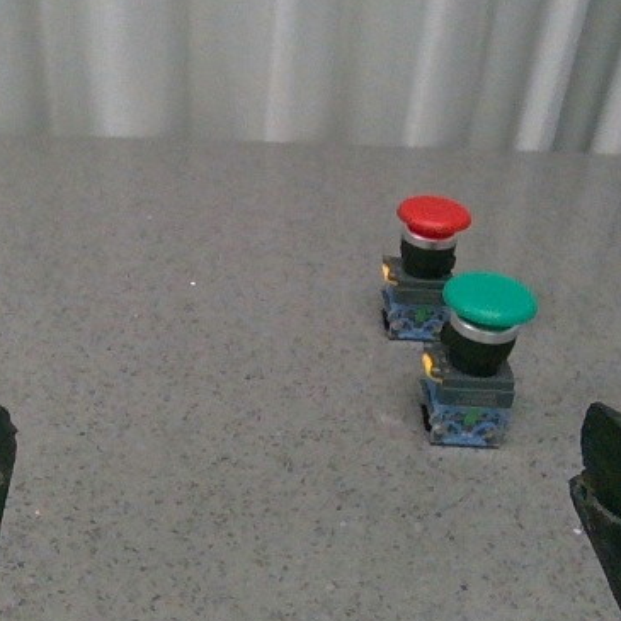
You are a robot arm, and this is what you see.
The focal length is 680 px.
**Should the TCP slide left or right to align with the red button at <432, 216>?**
right

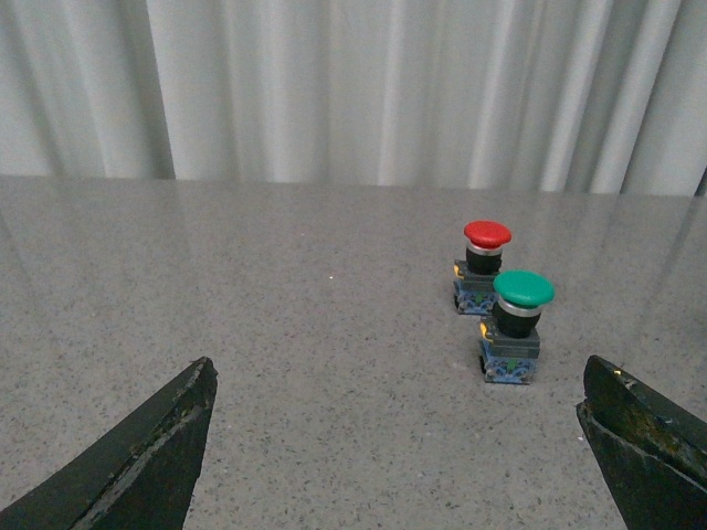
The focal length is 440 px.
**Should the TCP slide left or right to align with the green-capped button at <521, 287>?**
right

